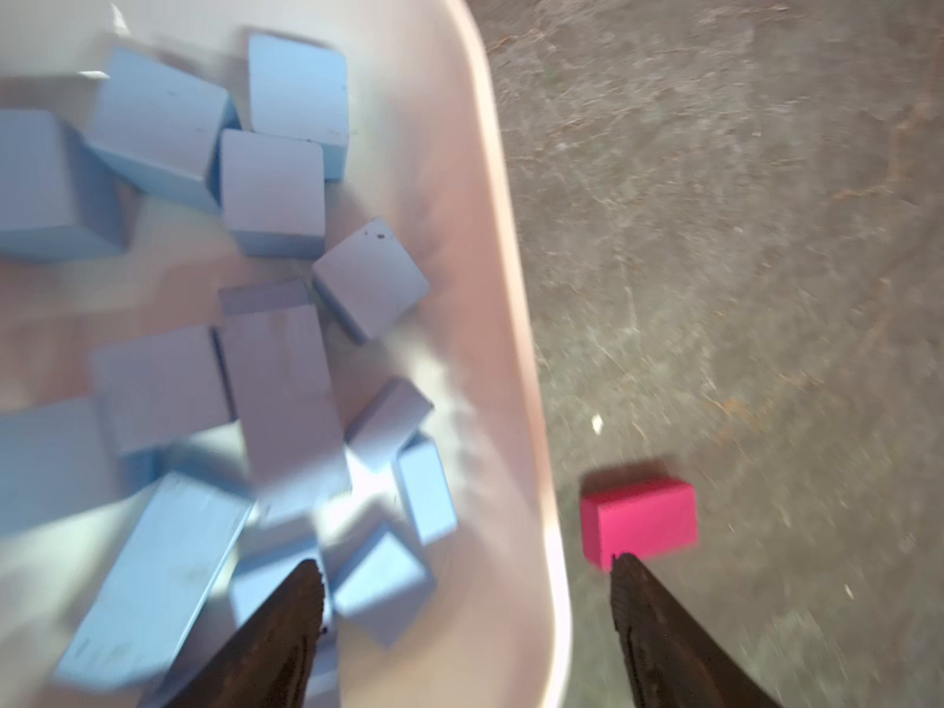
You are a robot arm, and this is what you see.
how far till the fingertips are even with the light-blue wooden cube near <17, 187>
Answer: 5.1 cm.
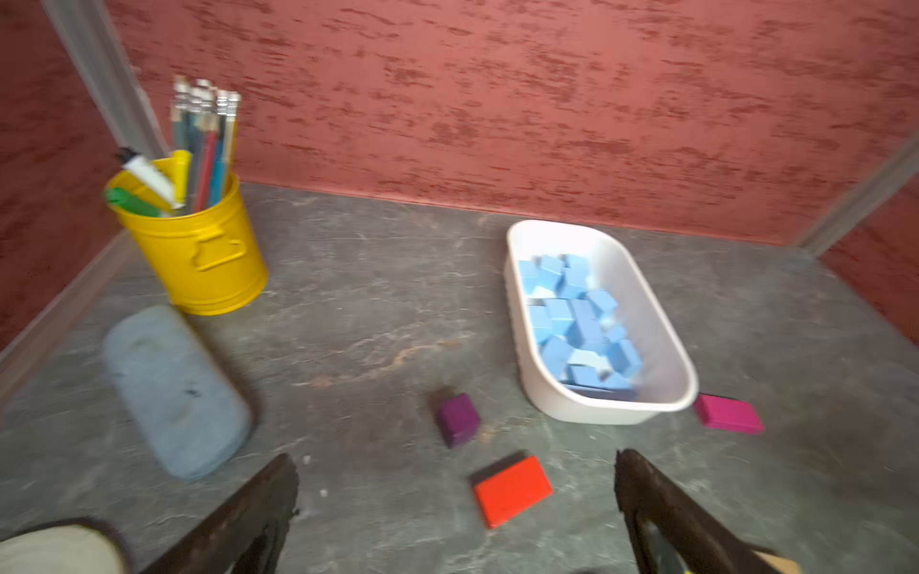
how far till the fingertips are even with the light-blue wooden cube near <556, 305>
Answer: 26.9 cm.
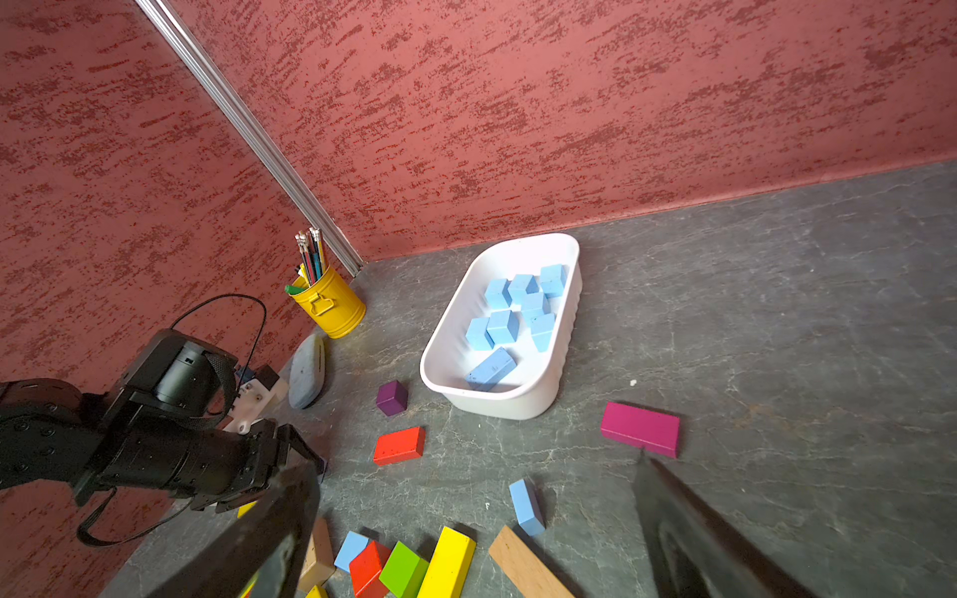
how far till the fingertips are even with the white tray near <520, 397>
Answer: 18.7 cm.
